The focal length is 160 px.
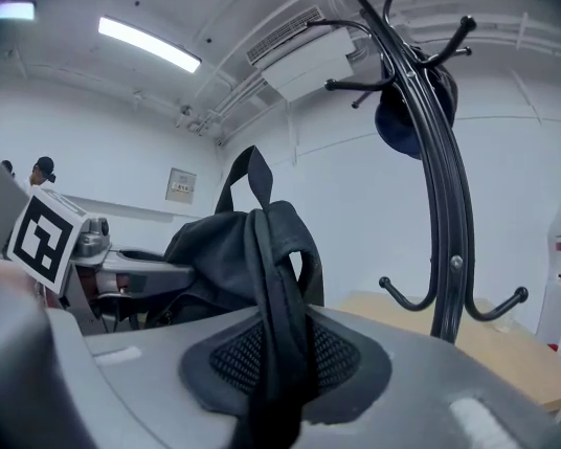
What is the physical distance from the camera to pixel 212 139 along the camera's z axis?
2.67 metres

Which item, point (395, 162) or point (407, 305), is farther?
point (395, 162)

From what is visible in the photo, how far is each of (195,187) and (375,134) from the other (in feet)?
8.59

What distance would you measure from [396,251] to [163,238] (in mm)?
2881

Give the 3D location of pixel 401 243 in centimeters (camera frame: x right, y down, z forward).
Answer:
(87.2, 13.3, 95.9)

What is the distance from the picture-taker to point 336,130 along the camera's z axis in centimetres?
139.6

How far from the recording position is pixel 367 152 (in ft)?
3.89

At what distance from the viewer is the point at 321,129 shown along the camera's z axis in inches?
59.27

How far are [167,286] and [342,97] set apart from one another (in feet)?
6.69

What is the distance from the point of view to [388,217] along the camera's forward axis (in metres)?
1.04

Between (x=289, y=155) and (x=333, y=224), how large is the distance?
0.97 m

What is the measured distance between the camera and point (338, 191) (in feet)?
4.38

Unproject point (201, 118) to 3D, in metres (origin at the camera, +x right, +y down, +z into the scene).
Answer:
(-1.275, -1.685, 2.136)

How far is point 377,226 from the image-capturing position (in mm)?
1094

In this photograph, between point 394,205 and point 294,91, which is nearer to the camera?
point 394,205

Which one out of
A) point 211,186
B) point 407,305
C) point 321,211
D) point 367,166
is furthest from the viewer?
point 211,186

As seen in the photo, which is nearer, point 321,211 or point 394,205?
point 394,205

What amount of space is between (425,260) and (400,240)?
9.05 inches

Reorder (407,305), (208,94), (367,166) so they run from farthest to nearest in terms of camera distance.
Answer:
(208,94)
(367,166)
(407,305)

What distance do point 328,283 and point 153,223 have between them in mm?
2504

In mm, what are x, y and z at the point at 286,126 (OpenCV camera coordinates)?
(62, -1258, 1839)

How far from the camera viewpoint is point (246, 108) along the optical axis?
2.10 meters

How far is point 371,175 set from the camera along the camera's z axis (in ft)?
3.80
